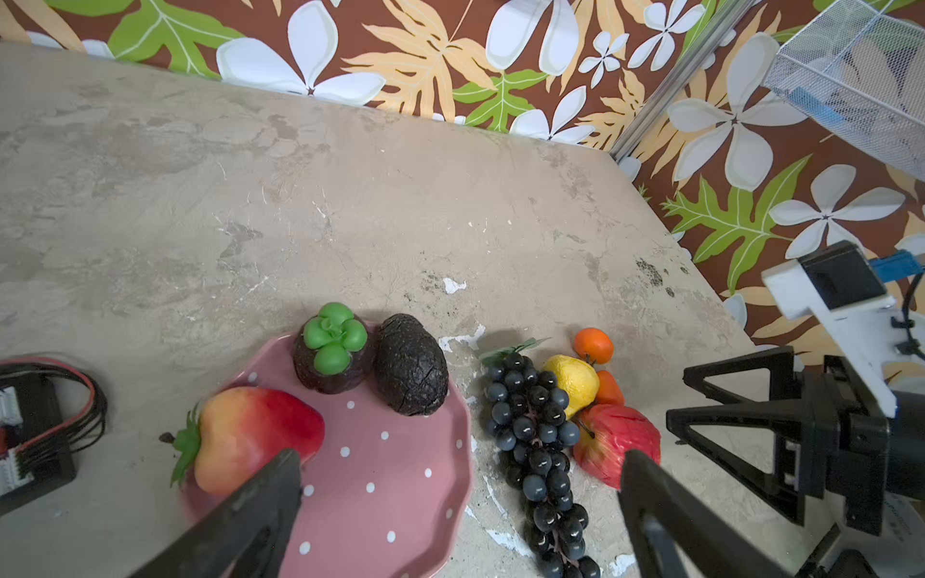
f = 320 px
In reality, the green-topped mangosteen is 59 millimetres wide.
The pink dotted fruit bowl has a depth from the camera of 244 millimetres.
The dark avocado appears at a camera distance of 242 millimetres.
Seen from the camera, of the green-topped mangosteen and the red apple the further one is the green-topped mangosteen.
